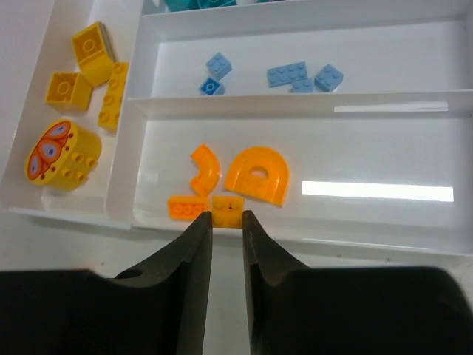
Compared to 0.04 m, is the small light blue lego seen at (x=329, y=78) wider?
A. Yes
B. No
B.
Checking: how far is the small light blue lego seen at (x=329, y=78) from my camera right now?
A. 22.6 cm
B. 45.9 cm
A.
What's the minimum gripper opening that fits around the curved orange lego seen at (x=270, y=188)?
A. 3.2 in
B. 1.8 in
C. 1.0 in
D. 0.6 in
B.
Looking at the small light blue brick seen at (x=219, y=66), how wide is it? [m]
0.017 m.
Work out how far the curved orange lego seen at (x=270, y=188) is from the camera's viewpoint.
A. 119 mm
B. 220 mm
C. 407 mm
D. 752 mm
B.
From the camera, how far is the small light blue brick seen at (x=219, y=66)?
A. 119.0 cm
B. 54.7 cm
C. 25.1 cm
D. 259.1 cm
C.
